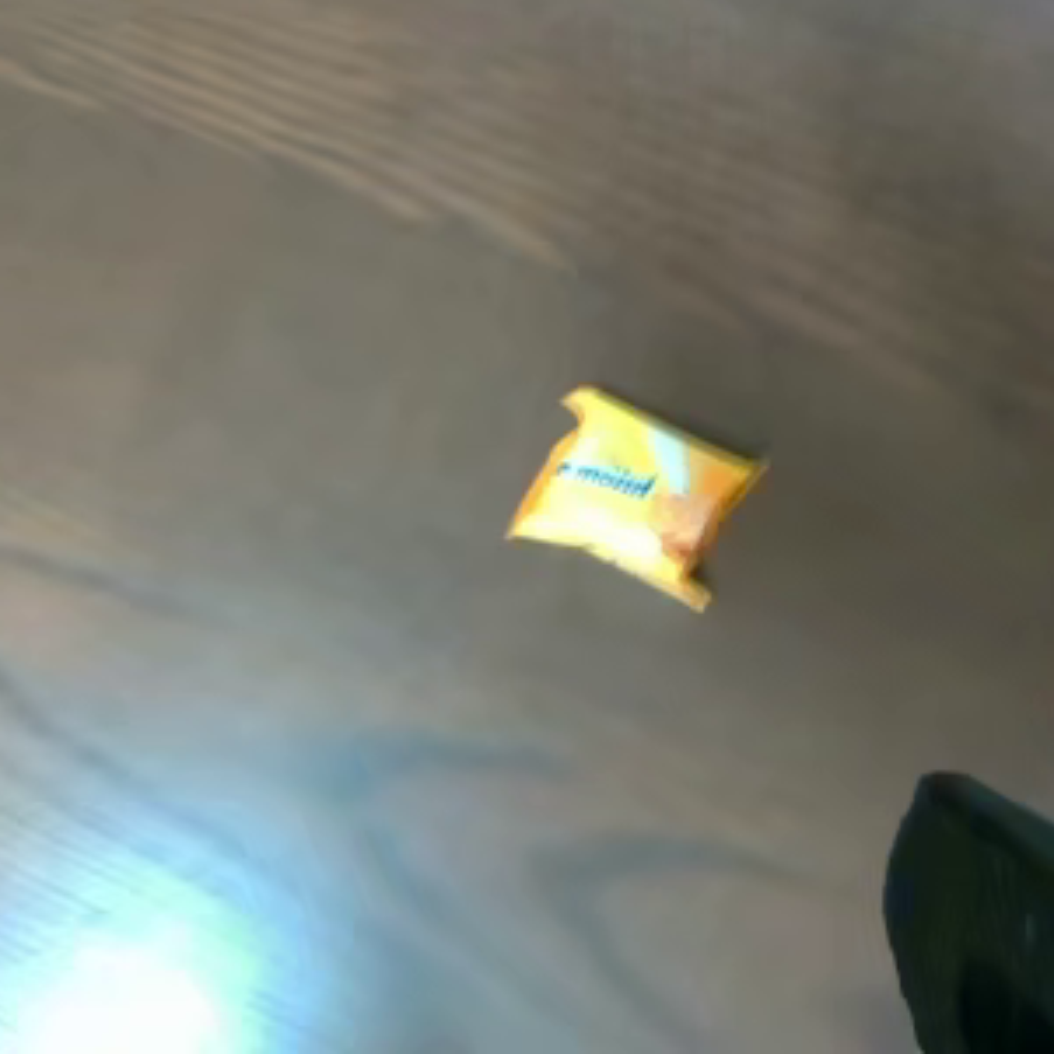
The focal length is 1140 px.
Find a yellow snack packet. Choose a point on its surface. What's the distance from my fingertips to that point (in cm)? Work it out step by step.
Where the fingertips would meet: pixel (351, 827), depth ≈ 9.5 cm
Yellow snack packet: pixel (639, 491), depth ≈ 40.5 cm
Ahead = object depth - fingertip depth = 40.5 - 9.5 = 31.0 cm
Right of the fingertips ≈ 9.9 cm
Down from the fingertips ≈ -1.0 cm
Distance = sqrt(ahead^2 + right^2 + down^2) = sqrt(31.0^2 + 9.9^2 + (-1.0)^2) = 32.6 cm
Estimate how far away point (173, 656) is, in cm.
43.2
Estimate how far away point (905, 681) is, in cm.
40.3
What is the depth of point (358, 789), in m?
0.412
